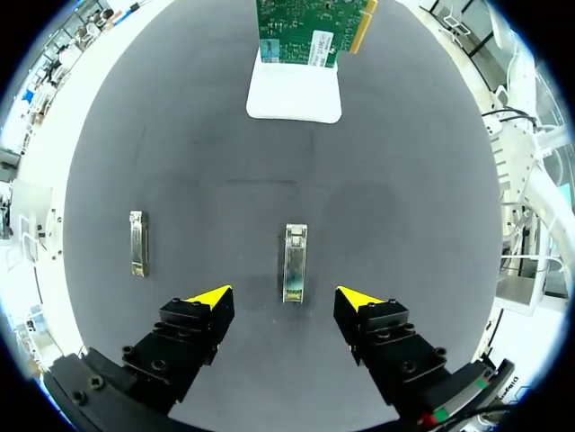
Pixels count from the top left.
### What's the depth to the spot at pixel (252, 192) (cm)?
13.7cm

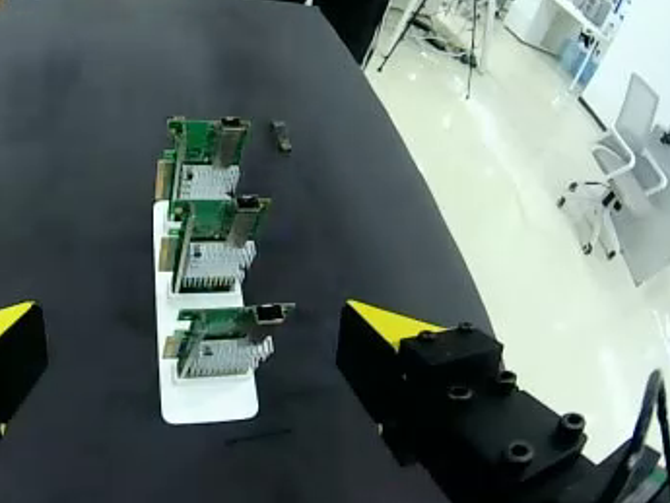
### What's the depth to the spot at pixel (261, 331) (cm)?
23.4cm

